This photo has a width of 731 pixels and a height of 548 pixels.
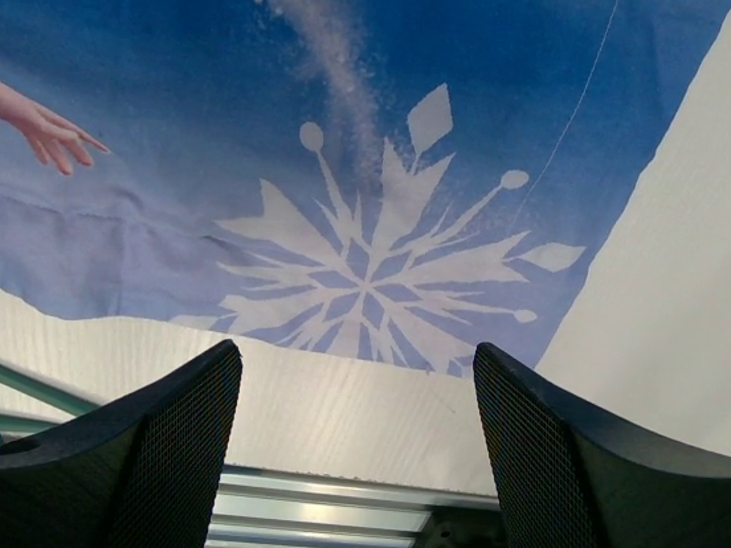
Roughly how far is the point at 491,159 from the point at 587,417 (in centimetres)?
12.9

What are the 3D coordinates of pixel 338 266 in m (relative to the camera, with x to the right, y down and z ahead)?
(-0.012, -0.003, 0.220)

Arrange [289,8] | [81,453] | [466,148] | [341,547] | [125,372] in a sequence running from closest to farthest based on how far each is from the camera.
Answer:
[81,453], [289,8], [466,148], [125,372], [341,547]

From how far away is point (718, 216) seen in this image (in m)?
0.228

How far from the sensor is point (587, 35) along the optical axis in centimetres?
17.6

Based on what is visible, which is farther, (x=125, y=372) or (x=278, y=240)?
(x=125, y=372)

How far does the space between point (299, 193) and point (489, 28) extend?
8.7cm

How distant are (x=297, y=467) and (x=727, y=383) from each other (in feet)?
0.818

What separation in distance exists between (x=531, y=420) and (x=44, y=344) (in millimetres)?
219

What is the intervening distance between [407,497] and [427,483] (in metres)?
0.016

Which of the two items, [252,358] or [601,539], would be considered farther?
[252,358]

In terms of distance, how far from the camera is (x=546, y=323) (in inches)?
9.85

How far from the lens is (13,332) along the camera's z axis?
22.4cm

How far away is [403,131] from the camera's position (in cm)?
18.9

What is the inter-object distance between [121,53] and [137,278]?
0.088 meters

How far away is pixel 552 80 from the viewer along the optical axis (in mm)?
183

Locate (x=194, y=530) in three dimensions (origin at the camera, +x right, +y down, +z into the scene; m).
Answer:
(-0.036, 0.054, 0.107)

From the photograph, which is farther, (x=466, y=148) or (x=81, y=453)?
(x=466, y=148)

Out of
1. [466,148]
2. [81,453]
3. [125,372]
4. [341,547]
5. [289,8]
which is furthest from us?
[341,547]

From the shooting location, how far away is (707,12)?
18.0cm

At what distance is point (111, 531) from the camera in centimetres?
7.3

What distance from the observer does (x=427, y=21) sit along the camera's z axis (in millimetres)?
169

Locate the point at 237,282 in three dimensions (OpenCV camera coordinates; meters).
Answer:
(-0.054, 0.004, 0.219)
